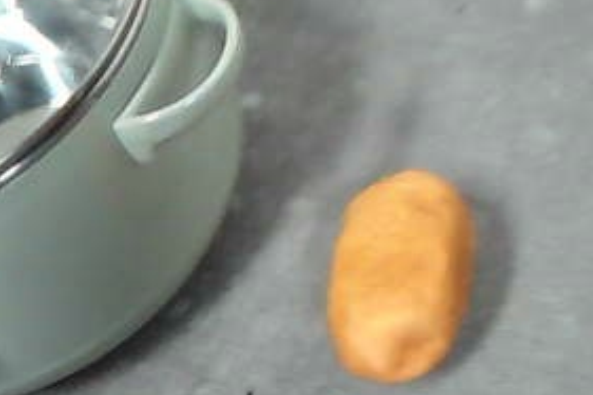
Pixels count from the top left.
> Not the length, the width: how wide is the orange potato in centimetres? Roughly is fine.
About 6cm.
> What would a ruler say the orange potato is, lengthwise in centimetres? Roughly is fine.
About 9cm.
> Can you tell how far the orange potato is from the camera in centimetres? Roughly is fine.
About 36cm.
